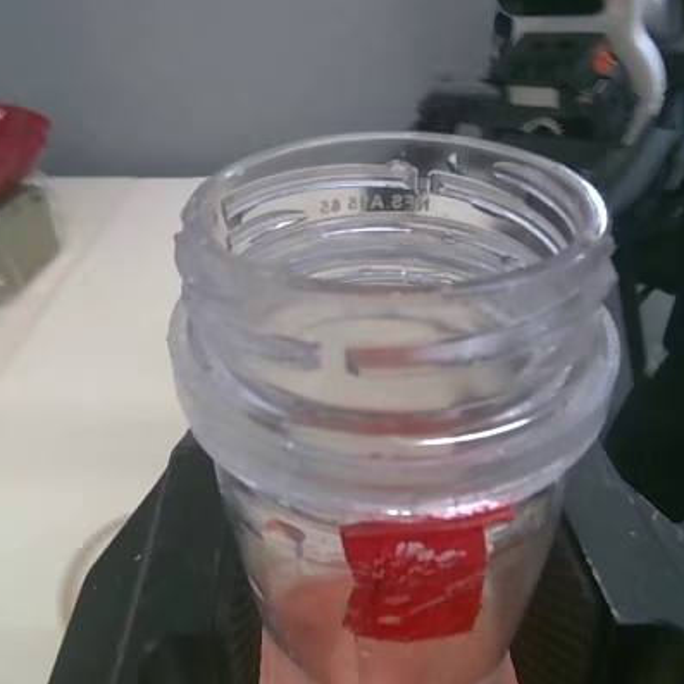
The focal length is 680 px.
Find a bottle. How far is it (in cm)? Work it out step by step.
Position in the image: (374, 526)
Opposite edges: (209, 451), (583, 451)
Size in the image = 583 - 209 = 374 px
Real size ≈ 3.3 cm
Distance = focal length * real size / size in the image = 680 * 3.3 / 374 = 6.0 cm
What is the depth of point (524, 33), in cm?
23.9
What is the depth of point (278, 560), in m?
0.062
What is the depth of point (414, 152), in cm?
7.6
